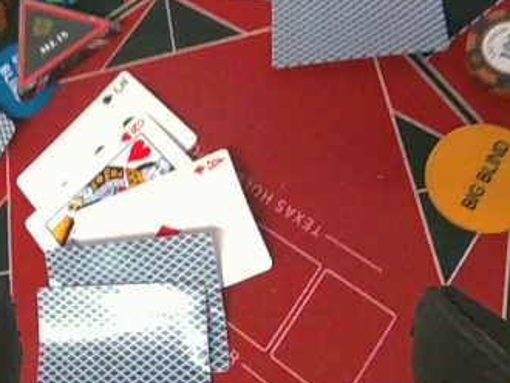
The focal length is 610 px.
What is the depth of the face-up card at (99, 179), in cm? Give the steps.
Real size ≈ 7.9 cm
Edge pixels: (40, 218), (167, 136)
Size in the image = √((167 − 40)² + (218 − 136)²) = 151 px
Distance from the camera = focal length × real size / size in the image = 610 × 7.9 / 151 = 31.9 cm
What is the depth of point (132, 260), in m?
0.29
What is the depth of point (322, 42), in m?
0.31
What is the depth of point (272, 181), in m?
0.29
